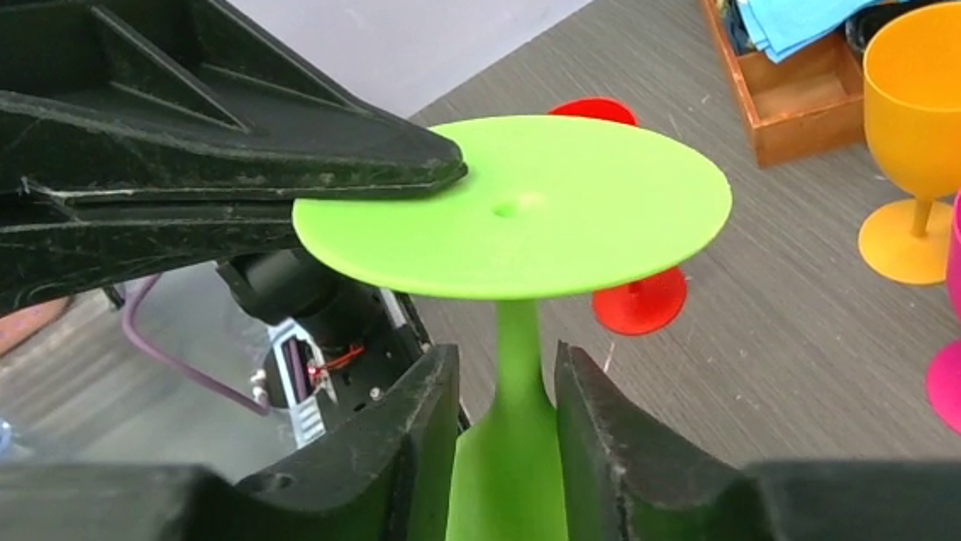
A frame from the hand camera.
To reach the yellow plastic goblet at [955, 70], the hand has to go right.
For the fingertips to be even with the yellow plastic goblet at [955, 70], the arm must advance 10 in.
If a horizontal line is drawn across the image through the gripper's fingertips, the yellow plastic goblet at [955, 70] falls above it.
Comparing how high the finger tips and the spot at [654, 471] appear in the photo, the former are higher.
